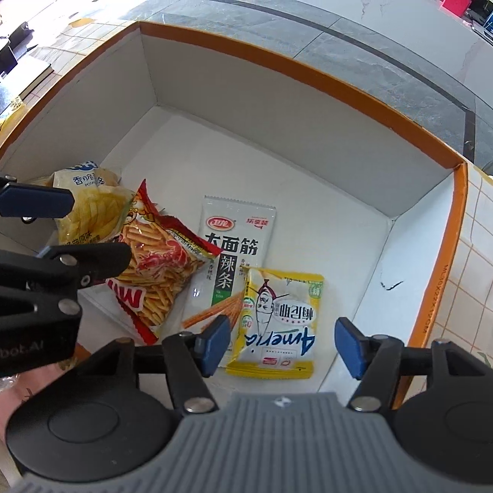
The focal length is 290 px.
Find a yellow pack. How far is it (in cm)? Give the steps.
Location: (278, 326)
Opposite edges: (267, 379), (279, 271)
Apparent size = √((279 - 267)² + (379 - 271)²) = 109 px
Physical size ≈ 8.0 cm
Distance = focal length × physical size / apparent size = 290 × 8.0 / 109 = 21.3 cm
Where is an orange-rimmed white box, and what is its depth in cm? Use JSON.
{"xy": [455, 212], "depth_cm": 14.4}
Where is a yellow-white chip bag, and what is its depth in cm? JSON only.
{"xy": [91, 200], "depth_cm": 15.9}
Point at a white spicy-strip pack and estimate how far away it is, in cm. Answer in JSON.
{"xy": [235, 250], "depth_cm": 21.7}
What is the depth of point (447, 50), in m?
0.892
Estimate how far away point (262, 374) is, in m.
0.190
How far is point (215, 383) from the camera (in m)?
0.194
